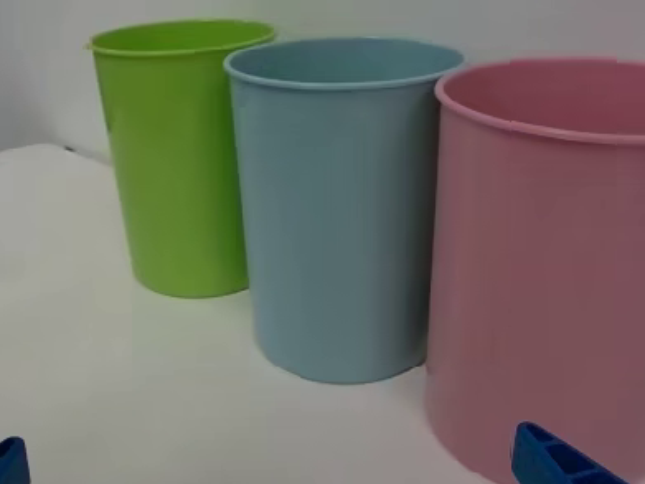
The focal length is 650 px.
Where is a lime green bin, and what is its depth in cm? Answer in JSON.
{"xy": [167, 116], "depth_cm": 51.3}
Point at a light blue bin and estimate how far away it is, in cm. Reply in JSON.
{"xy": [338, 170], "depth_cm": 39.7}
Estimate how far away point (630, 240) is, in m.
0.293
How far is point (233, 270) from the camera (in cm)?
59.2
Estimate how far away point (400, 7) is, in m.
0.509
